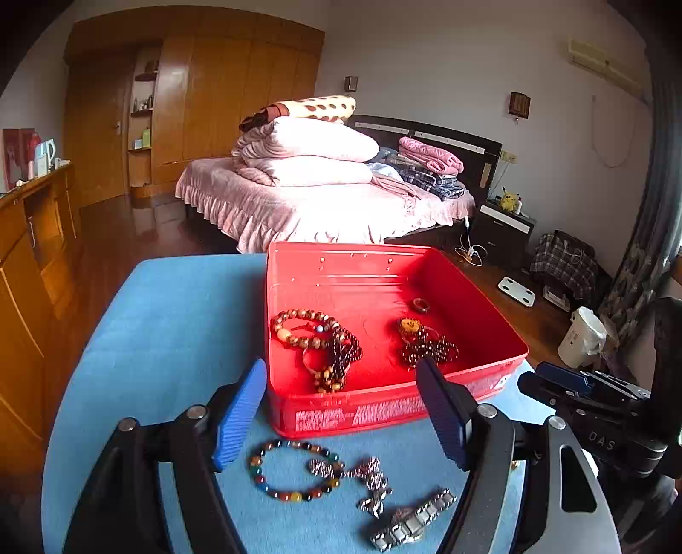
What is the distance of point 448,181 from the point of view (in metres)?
1.63

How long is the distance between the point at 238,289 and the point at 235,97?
3432mm

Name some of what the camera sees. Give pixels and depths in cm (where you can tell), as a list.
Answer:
- ring (421, 304)
- red plastic box (490, 337): 27.1 cm
- blue cloth-covered table (171, 324): 26.6 cm
- metal watch (411, 522)
- multicoloured bead bracelet (294, 471)
- bed (320, 196): 103.9 cm

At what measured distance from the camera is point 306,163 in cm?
106.5

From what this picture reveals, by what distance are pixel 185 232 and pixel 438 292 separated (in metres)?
2.02

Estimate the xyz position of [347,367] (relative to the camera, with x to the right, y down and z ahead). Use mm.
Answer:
(6, 75, 251)

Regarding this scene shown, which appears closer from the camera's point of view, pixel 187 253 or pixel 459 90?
pixel 187 253

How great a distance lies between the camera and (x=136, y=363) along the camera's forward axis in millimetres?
208

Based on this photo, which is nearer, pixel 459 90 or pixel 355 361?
pixel 355 361

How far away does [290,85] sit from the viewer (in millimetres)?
2811

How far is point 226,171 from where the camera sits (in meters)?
1.29

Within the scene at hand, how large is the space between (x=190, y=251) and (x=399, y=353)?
168.2 cm

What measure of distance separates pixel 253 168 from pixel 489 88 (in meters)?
2.34

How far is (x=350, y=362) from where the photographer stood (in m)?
0.26

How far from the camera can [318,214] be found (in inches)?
37.82

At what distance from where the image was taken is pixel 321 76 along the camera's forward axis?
114.54 inches

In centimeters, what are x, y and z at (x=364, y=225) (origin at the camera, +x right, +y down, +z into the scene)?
(10.5, -29.1, 114.1)

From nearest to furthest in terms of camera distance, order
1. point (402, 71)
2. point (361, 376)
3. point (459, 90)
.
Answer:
point (361, 376) → point (459, 90) → point (402, 71)
